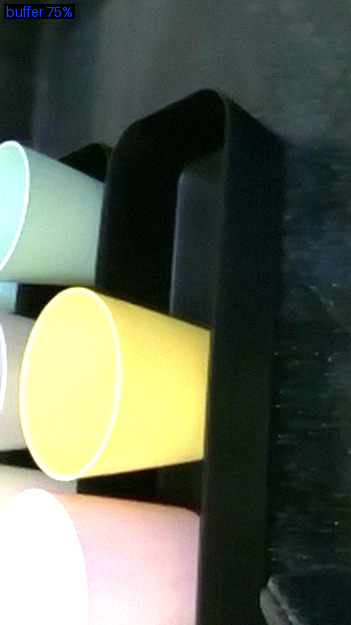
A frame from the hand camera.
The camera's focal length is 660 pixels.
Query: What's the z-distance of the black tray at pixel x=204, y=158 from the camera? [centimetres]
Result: 34.0 centimetres
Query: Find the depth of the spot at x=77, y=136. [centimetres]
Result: 45.8 centimetres
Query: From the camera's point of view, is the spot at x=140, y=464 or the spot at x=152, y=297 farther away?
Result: the spot at x=152, y=297
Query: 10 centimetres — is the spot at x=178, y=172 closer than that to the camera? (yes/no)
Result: no
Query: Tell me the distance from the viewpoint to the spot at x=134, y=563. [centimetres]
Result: 25.1 centimetres
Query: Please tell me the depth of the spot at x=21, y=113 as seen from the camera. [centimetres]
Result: 49.7 centimetres
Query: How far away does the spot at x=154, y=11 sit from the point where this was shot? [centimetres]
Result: 40.6 centimetres
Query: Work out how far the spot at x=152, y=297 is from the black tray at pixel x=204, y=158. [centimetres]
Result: 7.7 centimetres
